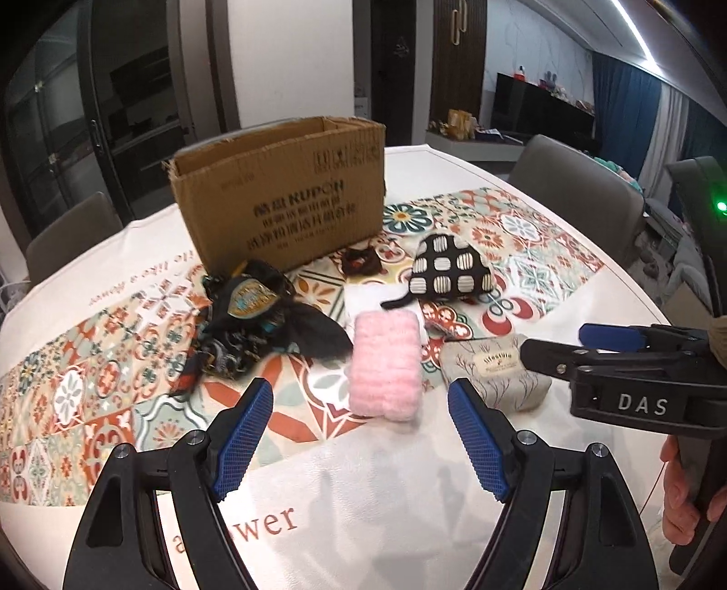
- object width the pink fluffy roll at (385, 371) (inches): 2.0
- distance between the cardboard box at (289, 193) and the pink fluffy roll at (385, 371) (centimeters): 19.3
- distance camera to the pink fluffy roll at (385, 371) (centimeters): 19.3
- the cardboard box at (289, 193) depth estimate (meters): 0.256
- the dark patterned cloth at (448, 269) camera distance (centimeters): 27.3
